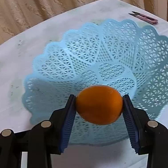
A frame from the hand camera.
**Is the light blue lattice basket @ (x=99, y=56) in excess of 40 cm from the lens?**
no

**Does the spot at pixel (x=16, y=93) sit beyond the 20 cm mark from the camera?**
yes

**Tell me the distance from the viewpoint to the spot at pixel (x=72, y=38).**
24.8 cm

